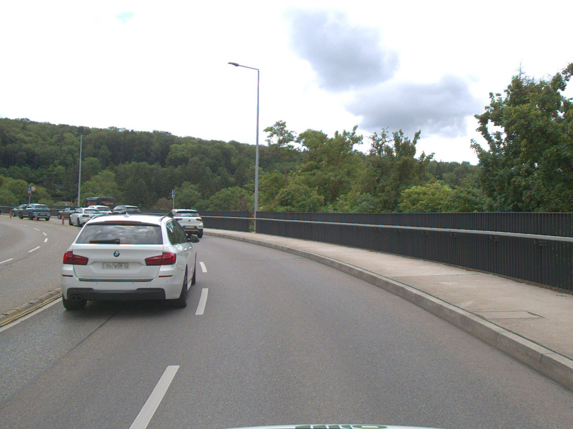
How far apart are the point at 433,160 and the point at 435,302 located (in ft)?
64.3

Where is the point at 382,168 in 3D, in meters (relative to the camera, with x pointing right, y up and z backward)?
(4.86, 2.23, -29.17)

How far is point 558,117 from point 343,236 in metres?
11.2

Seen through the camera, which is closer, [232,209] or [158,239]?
[158,239]

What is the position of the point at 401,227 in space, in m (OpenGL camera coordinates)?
(3.60, -0.38, -17.96)

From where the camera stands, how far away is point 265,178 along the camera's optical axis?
49728mm

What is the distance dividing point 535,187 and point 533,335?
34.1 ft

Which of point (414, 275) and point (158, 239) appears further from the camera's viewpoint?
point (414, 275)

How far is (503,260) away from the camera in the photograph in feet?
39.8

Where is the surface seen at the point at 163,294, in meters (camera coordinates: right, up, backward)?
(-1.66, -1.03, -7.88)

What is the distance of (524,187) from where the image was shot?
15932 millimetres

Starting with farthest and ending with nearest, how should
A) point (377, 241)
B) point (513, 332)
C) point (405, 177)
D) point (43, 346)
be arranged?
1. point (405, 177)
2. point (377, 241)
3. point (43, 346)
4. point (513, 332)

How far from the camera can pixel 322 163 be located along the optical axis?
135 ft

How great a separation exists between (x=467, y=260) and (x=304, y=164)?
109 ft

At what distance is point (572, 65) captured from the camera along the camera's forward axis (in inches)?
508

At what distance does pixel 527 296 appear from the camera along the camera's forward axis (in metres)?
9.10

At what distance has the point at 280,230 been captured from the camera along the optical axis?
32842 mm

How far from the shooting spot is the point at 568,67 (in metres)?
12.9

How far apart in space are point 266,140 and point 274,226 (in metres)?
16.1

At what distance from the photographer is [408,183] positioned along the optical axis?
26858mm

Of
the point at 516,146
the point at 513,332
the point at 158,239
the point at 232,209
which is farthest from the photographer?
the point at 232,209

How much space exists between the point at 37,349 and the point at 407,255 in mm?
12876

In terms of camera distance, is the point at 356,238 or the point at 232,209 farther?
the point at 232,209
